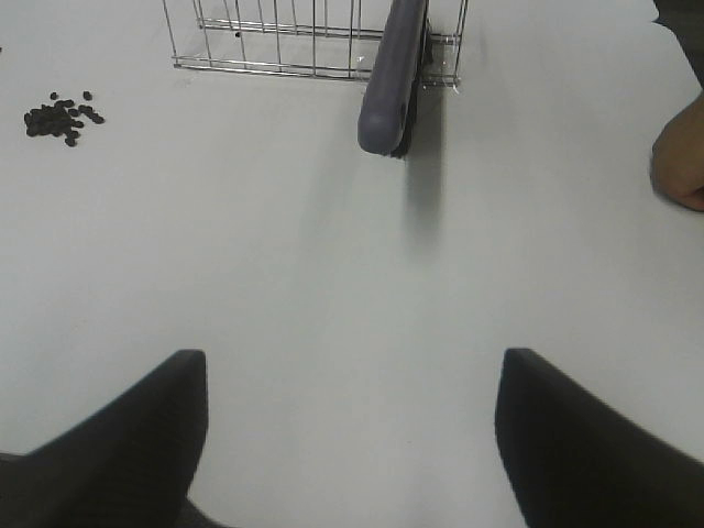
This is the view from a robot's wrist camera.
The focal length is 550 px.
**Question:** What's the front-to-back distance from point <252, 321> to point <186, 20>, relative to the camera?
**Answer:** 244 mm.

**Question:** How far does point <245, 373> lie from the point of view of this shot?
**Answer:** 360 mm.

**Question:** From the camera's point of view, is point <318, 227> or point <69, 122> farther away?
**Answer:** Point <69, 122>.

**Question:** distance from camera to point <597, 195>?
**Answer:** 465 mm.

**Question:** Let me know the depth of point <520, 220>.
**Answer:** 447 mm.

**Question:** I'd like to know the distance between point <69, 122> and point <318, 227>.
**Answer:** 262 mm.

